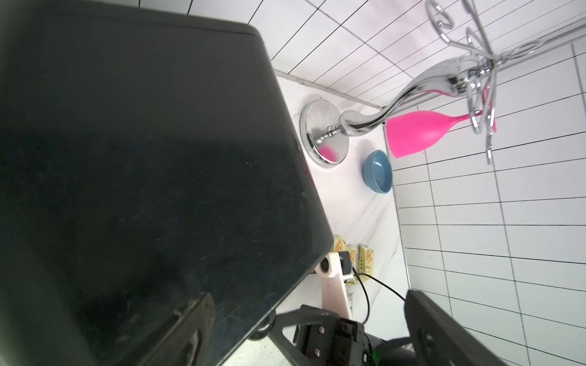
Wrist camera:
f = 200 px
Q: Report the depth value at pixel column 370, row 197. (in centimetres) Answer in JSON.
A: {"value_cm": 61.3}
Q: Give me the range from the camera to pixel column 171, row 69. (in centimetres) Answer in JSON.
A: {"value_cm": 12.8}
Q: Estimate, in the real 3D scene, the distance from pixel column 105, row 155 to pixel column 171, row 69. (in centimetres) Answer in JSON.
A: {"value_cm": 6.2}
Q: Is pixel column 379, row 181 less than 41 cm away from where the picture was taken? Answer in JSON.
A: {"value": false}
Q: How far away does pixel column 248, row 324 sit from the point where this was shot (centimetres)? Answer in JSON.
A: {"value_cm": 13.0}
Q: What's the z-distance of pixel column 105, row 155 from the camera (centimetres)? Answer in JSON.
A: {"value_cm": 10.0}
